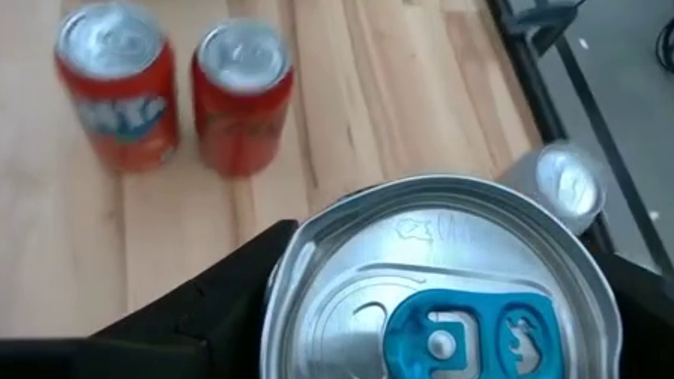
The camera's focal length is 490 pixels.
- Would the lens need a longer focus distance for the pale silver-topped can located at [442, 318] than for the red Fanta can located at [111, 53]?
= no
- If the red Coca-Cola can located at [242, 69] and the pale silver-topped can located at [442, 318] swapped places, would the red Coca-Cola can located at [242, 69] end up farther from the camera than it is now?
= no
- Turn the picture a quarter turn clockwise: would the pale silver-topped can located at [442, 318] be below or above the red Coca-Cola can located at [242, 69]?
= below
- In pixel coordinates where y counts downward from the top row, which of the pale silver-topped can located at [442, 318] or the red Coca-Cola can located at [242, 69] has the smaller y value?
= the red Coca-Cola can
- Were the wrist camera rolled upside down about its lens axis, would the pale silver-topped can located at [442, 318] show up to the right or left of the red Coca-Cola can located at [242, 69]?
= left
